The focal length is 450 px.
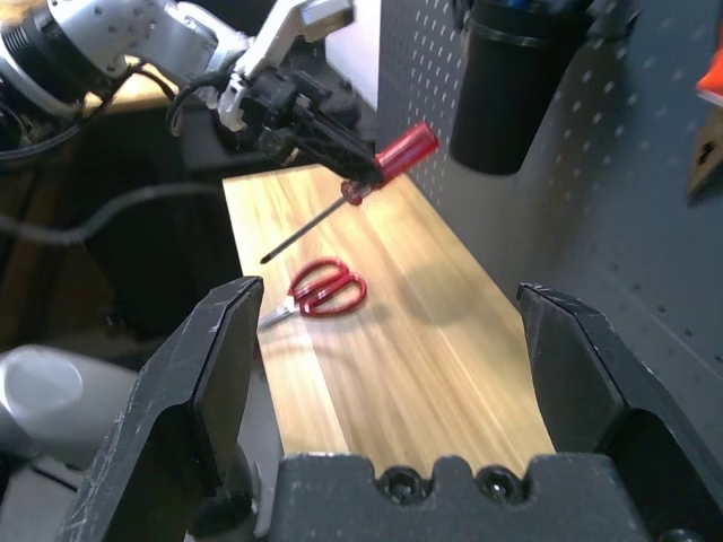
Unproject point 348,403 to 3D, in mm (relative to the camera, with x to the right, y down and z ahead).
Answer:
(-3, 127, 430)

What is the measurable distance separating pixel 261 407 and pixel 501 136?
0.94 metres

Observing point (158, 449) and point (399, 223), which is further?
point (399, 223)

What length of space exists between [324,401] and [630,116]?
34.9cm

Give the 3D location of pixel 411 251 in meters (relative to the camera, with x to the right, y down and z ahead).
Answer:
(0.080, -0.028, 0.595)

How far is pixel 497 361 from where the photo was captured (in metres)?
0.46

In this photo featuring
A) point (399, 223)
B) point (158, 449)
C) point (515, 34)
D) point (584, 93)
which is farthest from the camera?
point (399, 223)

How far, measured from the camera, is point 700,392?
31.5 cm

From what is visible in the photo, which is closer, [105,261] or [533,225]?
[533,225]

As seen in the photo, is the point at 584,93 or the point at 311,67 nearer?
the point at 584,93

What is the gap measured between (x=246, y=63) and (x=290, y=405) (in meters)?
0.30

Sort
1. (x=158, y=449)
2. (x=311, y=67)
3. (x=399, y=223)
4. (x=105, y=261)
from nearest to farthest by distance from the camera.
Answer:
(x=158, y=449)
(x=399, y=223)
(x=105, y=261)
(x=311, y=67)

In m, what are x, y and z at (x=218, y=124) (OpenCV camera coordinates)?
(-0.330, -0.366, 1.108)

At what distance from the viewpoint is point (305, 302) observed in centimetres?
51.9

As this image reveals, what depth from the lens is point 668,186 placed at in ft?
1.00

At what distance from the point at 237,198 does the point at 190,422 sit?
63.6cm

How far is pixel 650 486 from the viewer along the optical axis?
0.08m

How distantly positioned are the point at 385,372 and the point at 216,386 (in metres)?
0.38

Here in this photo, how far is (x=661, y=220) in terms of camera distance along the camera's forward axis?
1.037ft

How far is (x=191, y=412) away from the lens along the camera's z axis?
0.251ft

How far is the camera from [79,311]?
127.1 centimetres

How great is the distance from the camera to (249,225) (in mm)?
633

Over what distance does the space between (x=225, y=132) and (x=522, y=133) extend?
0.89 m
